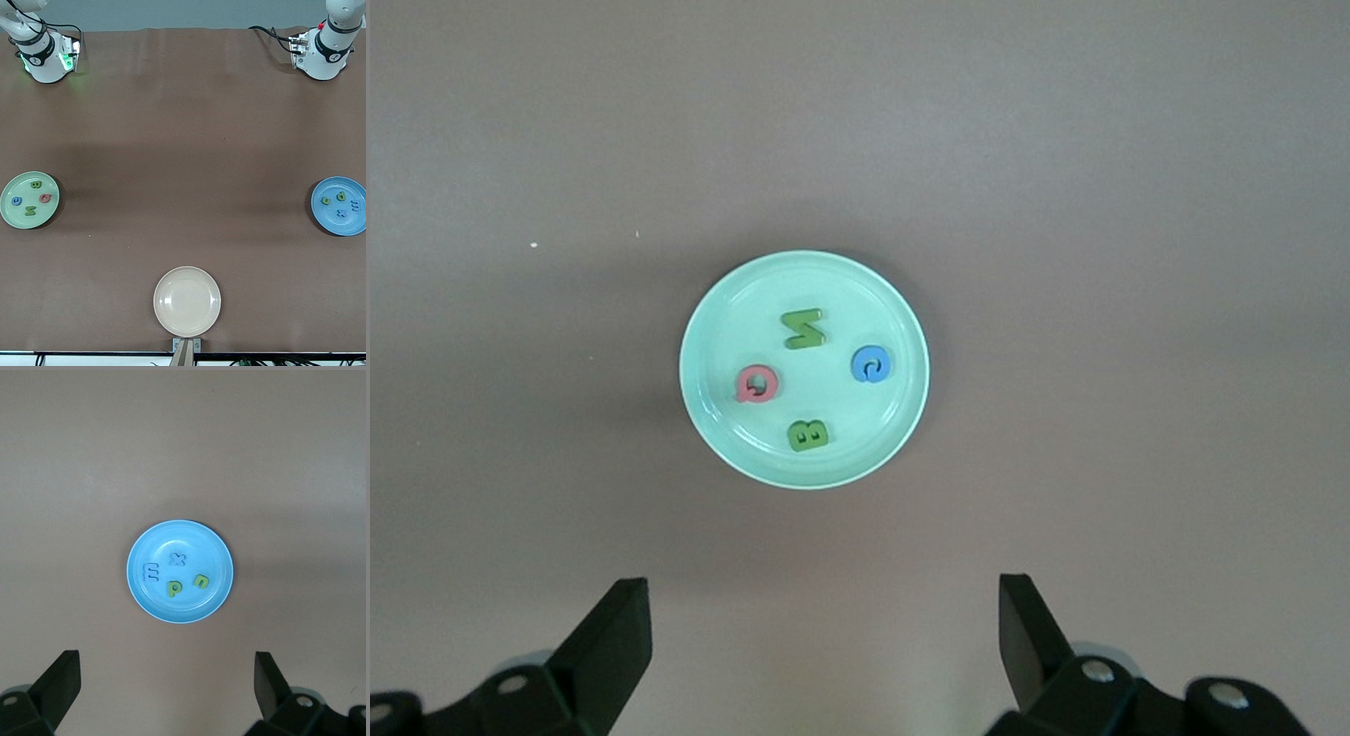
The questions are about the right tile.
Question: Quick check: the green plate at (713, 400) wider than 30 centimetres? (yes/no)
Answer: No

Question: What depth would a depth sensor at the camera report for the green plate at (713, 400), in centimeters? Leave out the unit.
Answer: 48.7

